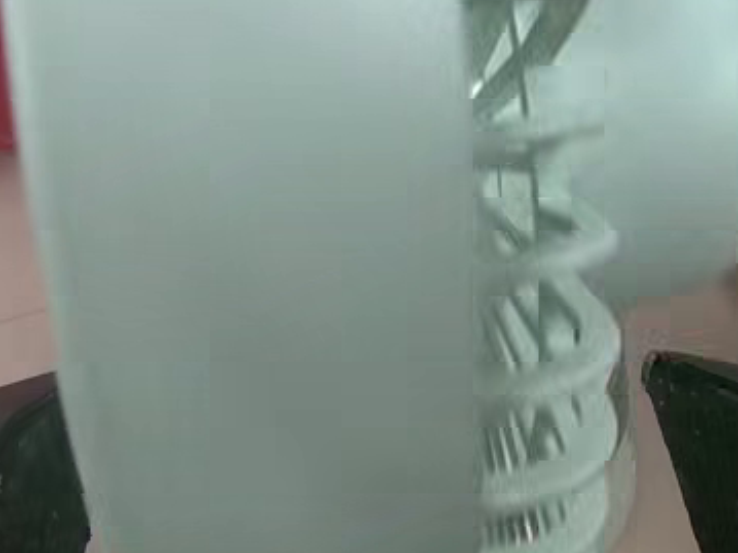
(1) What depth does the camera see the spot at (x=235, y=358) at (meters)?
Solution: 0.055 meters
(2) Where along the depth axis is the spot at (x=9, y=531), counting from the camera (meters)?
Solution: 0.066 meters
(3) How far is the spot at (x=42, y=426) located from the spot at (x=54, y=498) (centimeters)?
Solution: 0.8 centimeters
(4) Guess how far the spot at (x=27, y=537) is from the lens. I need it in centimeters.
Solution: 7.0 centimeters
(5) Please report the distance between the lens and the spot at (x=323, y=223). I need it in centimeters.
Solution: 5.5 centimeters
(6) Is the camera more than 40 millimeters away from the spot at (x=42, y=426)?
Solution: yes
